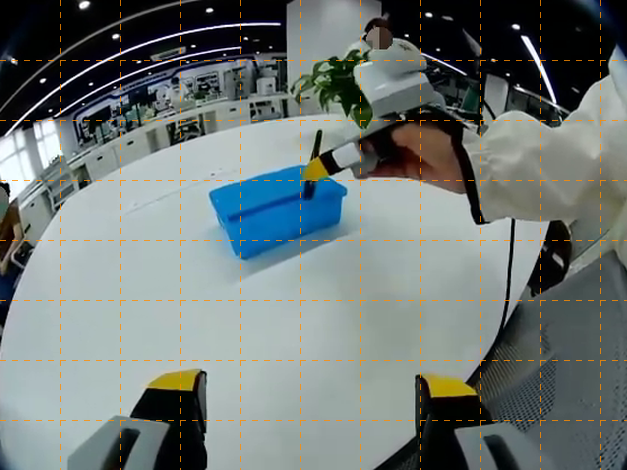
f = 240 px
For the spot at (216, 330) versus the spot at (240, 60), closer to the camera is the spot at (216, 330).
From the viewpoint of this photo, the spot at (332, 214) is 33.0 centimeters away.
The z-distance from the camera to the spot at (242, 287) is 25.3 centimeters.
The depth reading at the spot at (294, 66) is 266.6 centimeters.
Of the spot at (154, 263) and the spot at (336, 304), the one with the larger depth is the spot at (154, 263).
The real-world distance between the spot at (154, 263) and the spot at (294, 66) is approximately 335.8 centimeters.
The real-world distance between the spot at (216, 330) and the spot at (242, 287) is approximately 5.9 centimeters.
